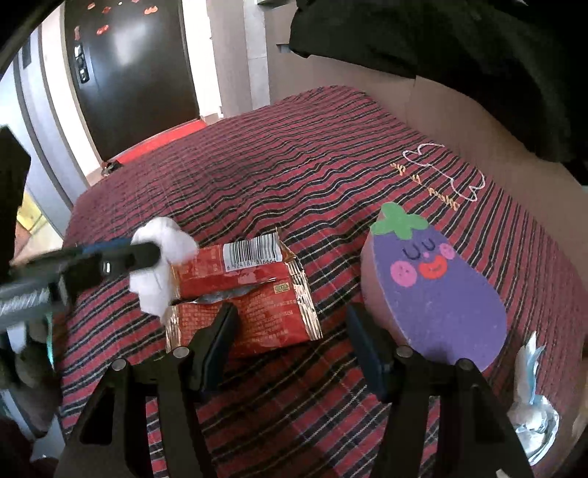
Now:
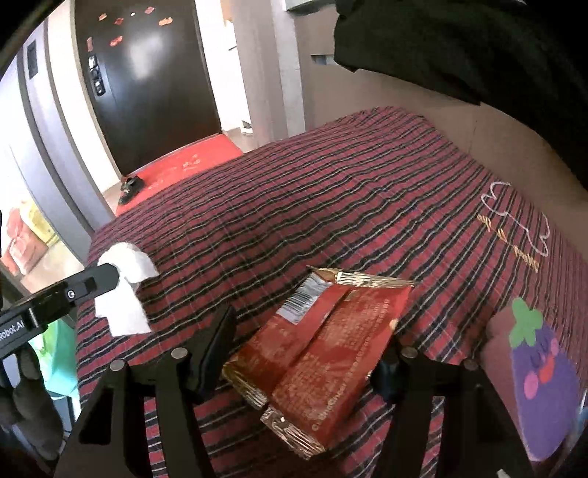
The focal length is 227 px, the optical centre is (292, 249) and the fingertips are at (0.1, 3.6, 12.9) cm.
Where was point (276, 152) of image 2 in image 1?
[226, 126]
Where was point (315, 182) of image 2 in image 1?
[251, 146]
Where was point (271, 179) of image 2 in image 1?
[219, 147]
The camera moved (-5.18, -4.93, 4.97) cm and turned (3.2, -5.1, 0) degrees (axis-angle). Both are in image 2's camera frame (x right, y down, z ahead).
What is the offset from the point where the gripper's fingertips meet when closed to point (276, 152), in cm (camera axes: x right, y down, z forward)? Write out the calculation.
Match in image 1: (226, 126)
Lens distortion: too large to triangulate
Depth ≈ 26.5 cm
Right of the camera ≈ -2.0 cm
Down from the camera ≈ -12.1 cm
From the fingertips = (right, down, depth) - fingertips = (-2.0, -12.1, 26.5) - (0.1, 3.6, 12.9) = (-2.1, -15.7, 13.6) cm
Would the fingertips close on that exact spot? no
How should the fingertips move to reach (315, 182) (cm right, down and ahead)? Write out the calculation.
Match in image 1: (251, 146)
Lens distortion: too large to triangulate
Depth ≈ 21.6 cm
Right of the camera ≈ 2.2 cm
Down from the camera ≈ -6.6 cm
From the fingertips = (right, down, depth) - fingertips = (2.2, -6.6, 21.6) - (0.1, 3.6, 12.9) = (2.1, -10.2, 8.7) cm
Would the fingertips close on that exact spot? no
